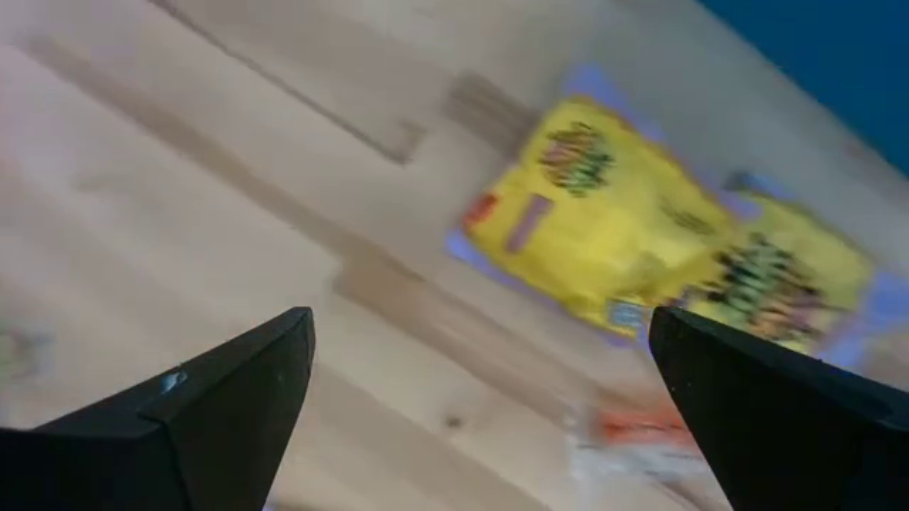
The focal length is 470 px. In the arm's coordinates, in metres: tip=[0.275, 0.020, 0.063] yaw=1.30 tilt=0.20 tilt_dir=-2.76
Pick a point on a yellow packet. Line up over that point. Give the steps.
Yellow packet: pixel (594, 219)
Spot straight below the gripper: (504, 266)
Gap right in the picture ≈ 0.032 m
Gap up in the picture ≈ 0.019 m
Picture right, in the arm's axes = (cos(yaw), sin(yaw)) = (cos(1.30), sin(1.30)) = (0.267, 0.964)
Picture up, in the arm's axes = (-sin(yaw), cos(yaw)) = (-0.964, 0.267)
Move = gap right × picture right + gap up × picture up = 0.032 × (0.267, 0.964) + 0.019 × (-0.964, 0.267) = (-0.010, 0.036) m
Goal = tip + move = (0.275, 0.020) + (-0.010, 0.036) = (0.265, 0.056) m
Length of the move = √((-0.010)² + 0.036²) = 0.037 m
Lined up before moving (within 0.02 m)? 0.037 ≥ 0.02, so no
